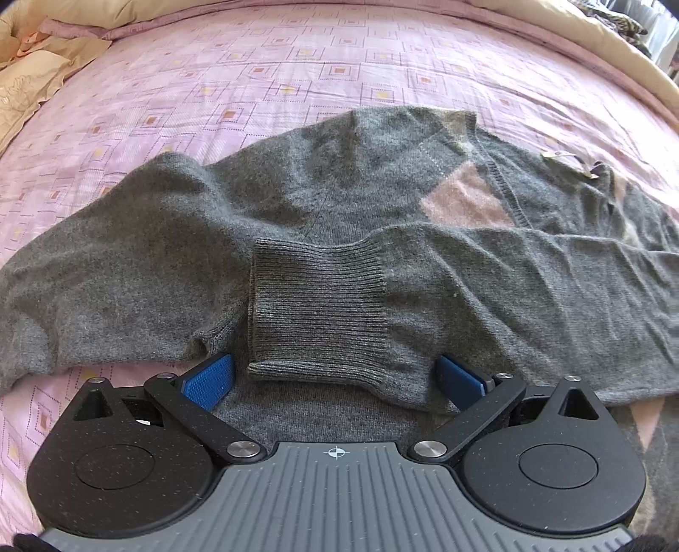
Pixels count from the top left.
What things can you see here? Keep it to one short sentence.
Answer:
A grey sweater with pink diamond shapes, a pink patterned cloth under it, some cream fabric, and a black and grey gripper with blue finger pads.
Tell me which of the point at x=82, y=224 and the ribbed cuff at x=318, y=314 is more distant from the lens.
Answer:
The point at x=82, y=224
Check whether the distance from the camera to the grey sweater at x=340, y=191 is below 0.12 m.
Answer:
No
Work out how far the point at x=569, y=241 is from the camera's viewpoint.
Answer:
0.169 m
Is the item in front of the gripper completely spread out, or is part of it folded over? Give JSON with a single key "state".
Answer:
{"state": "partly folded over"}
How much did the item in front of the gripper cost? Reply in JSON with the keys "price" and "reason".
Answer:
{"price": null, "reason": "The photo shows no legible price, so I can't tell what it cost."}
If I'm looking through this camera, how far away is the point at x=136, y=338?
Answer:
0.142 m
